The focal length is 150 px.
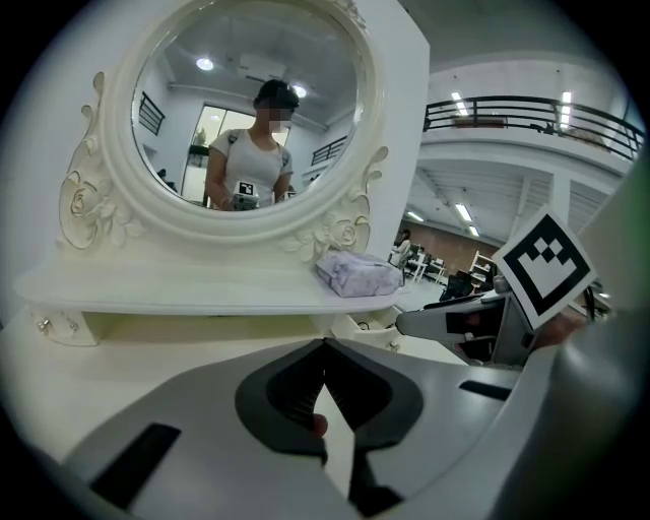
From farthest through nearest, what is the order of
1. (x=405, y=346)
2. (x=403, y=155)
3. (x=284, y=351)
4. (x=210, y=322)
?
(x=403, y=155), (x=405, y=346), (x=210, y=322), (x=284, y=351)

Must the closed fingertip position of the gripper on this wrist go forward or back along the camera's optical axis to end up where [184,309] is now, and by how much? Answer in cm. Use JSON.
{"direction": "forward", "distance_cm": 2.3}

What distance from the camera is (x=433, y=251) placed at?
4.382 metres

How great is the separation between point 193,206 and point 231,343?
22.1 centimetres

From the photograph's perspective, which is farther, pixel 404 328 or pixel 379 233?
pixel 379 233

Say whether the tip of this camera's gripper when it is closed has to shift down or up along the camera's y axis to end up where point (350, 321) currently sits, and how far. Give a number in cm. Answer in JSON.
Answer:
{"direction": "down", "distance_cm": 4.3}

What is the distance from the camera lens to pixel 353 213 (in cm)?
33.5

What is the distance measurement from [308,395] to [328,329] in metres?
0.207

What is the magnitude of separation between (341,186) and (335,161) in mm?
60

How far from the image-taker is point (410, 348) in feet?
0.964

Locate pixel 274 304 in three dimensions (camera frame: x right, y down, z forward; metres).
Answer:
(-0.064, 0.056, 0.194)

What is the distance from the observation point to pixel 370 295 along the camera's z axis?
0.943 feet

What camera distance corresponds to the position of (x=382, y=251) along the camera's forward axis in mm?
498

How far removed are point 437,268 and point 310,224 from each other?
5.463m

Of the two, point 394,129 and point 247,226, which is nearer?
point 247,226

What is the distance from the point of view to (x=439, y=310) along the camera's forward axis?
0.122m

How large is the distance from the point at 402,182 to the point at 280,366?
21.69 inches

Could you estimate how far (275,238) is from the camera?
0.873 ft

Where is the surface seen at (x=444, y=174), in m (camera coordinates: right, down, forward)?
(2.280, -1.659, 2.233)

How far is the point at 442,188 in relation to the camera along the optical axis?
2.864 metres

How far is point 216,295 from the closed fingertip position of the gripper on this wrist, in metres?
0.158

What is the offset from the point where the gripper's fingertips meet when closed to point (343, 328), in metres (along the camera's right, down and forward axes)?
(0.026, 0.059, 0.136)

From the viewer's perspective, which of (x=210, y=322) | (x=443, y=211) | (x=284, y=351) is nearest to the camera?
(x=284, y=351)

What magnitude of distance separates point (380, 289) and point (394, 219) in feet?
0.953

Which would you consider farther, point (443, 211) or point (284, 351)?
point (443, 211)

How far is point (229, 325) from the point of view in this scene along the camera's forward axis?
238 millimetres

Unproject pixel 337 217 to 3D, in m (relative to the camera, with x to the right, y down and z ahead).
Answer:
(0.030, -0.093, 0.316)
